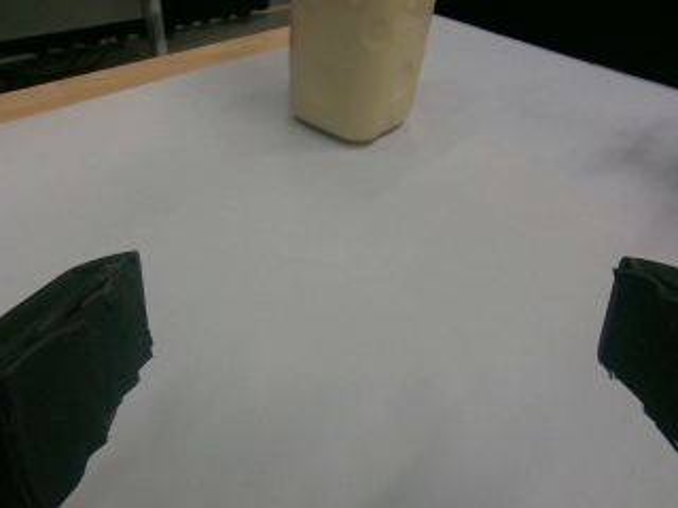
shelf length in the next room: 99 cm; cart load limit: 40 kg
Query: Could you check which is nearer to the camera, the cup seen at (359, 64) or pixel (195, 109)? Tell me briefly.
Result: That's the cup seen at (359, 64).
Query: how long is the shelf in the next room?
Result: the shelf in the next room is 99 cm long.
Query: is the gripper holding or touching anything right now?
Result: no, the gripper is open and there's nothing between its fingers.
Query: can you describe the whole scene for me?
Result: two dark gripper fingers with rough edges reach in from the left and right over a pale, whitish surface. at the top, a yellowish-cream object that looks like a cup or container stands on the surface, with its upper part cut off. a strip of light wood runs along the upper left edge, and the background behind it is dark.
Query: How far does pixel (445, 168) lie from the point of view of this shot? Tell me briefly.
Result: Depth: 34.8 cm.
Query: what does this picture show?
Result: it shows an open gripper's two dark fingers over a whitish surface, with a yellowish-cream container-like object standing further back.
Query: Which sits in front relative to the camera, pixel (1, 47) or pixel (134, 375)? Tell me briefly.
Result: That would be pixel (134, 375).
